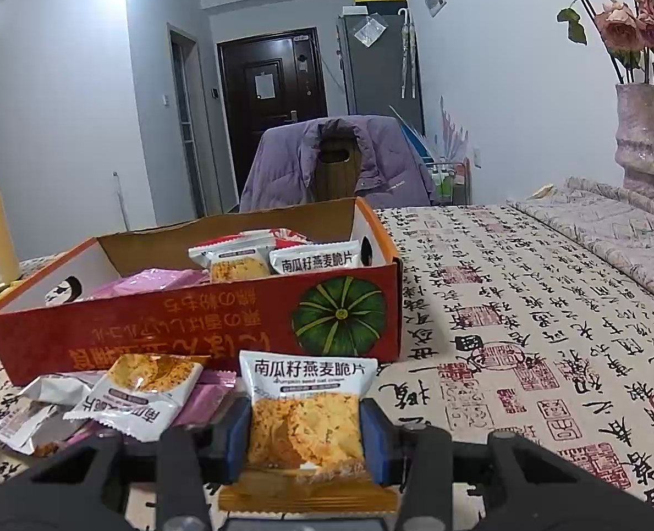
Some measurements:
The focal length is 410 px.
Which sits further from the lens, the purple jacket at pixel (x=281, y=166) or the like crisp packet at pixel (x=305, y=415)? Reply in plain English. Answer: My answer is the purple jacket.
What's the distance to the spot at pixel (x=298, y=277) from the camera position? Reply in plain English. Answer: Depth: 0.24 m.
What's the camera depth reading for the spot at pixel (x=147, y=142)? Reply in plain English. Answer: The depth is 2.68 m.
